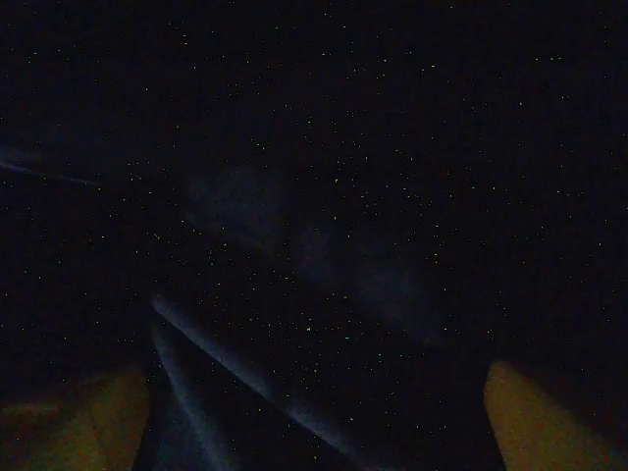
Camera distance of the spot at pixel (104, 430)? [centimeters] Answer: 7.7 centimeters
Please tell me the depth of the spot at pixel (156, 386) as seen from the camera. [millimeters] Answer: 162 millimeters
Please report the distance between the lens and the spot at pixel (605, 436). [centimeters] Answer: 6.0 centimeters
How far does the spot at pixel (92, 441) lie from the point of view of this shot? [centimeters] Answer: 7.3 centimeters
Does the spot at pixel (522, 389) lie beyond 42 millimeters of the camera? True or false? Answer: true
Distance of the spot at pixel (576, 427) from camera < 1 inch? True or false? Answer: false
